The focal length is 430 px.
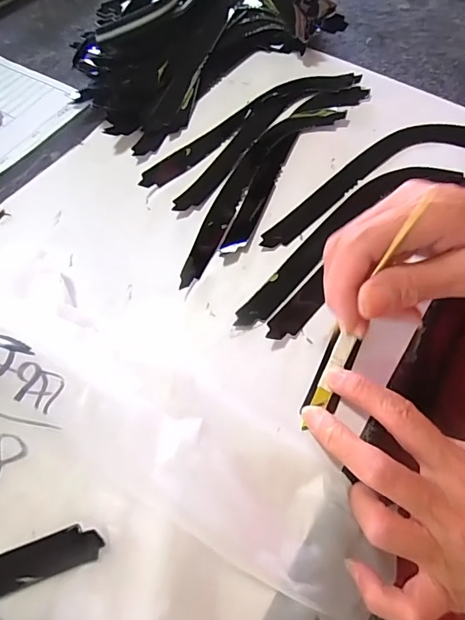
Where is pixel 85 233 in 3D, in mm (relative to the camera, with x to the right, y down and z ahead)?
(-112, -60, 338)

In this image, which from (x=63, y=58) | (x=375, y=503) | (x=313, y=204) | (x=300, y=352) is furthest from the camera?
(x=63, y=58)

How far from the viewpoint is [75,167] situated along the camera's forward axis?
1.218 feet

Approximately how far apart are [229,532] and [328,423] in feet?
0.235

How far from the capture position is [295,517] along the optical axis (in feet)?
0.792

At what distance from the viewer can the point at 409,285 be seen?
0.630ft

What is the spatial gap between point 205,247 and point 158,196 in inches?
2.36

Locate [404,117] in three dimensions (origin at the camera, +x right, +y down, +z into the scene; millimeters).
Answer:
(150, -166, 346)

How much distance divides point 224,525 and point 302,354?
10.2cm

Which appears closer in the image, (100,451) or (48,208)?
(100,451)

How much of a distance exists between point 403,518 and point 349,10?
0.473 meters

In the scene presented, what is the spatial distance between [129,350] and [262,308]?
0.287 ft

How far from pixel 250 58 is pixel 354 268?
12.22 inches

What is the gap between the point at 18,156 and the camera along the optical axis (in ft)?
1.272

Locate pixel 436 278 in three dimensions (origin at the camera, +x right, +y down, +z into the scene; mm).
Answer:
(94, -15, 192)

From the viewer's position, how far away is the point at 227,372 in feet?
0.886

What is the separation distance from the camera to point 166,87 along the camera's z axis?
0.376m

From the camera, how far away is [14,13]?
0.510 metres

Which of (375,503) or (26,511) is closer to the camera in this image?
(375,503)

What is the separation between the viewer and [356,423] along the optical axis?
0.854 ft

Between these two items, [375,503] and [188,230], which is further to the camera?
[188,230]

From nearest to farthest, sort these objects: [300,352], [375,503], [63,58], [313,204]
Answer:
[375,503] → [300,352] → [313,204] → [63,58]

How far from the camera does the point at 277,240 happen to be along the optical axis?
0.310 metres
